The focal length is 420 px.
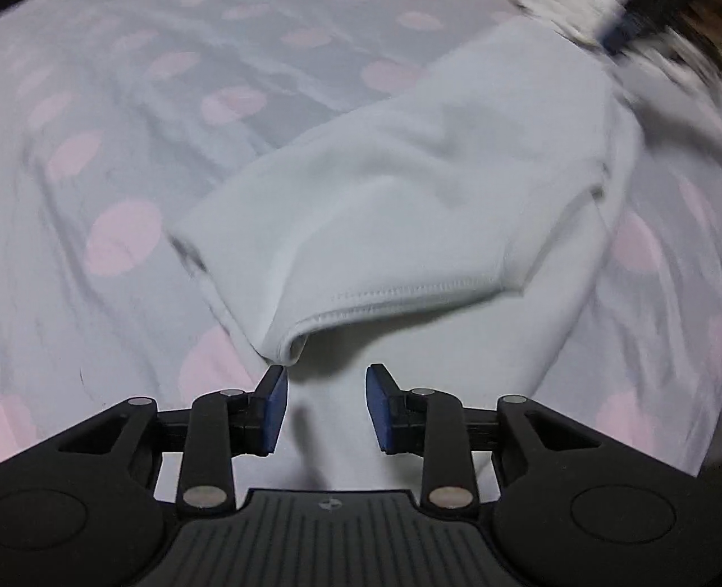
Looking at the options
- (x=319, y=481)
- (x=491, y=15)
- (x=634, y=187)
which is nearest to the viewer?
(x=319, y=481)

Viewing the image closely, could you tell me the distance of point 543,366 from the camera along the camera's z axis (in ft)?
0.763

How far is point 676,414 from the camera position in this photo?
0.231 metres

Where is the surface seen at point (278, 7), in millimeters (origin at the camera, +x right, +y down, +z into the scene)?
(-124, -452, 542)

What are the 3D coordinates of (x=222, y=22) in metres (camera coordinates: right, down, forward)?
(-0.202, -0.409, 0.509)

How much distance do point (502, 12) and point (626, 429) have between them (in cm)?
68.6

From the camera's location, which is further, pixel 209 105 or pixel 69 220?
pixel 209 105

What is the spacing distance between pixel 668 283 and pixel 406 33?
44.6 cm

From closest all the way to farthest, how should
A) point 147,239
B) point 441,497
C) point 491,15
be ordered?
point 441,497 < point 147,239 < point 491,15

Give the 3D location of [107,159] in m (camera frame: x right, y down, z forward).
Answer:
(-0.240, -0.126, 0.331)

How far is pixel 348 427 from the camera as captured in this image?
221 millimetres

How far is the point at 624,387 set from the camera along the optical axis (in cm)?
24.0

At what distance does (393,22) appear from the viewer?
1.685 feet

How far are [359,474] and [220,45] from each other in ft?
1.738

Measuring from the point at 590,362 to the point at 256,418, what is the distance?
23.5 centimetres

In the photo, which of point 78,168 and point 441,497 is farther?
point 78,168

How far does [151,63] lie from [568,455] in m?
0.588

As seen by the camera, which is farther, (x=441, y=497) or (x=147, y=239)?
(x=147, y=239)

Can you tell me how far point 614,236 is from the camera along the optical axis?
30.6 cm

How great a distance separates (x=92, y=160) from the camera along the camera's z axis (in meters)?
0.331

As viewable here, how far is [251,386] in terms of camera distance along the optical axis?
0.232m

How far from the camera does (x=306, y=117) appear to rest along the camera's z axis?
0.361 meters

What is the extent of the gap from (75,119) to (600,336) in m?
0.562
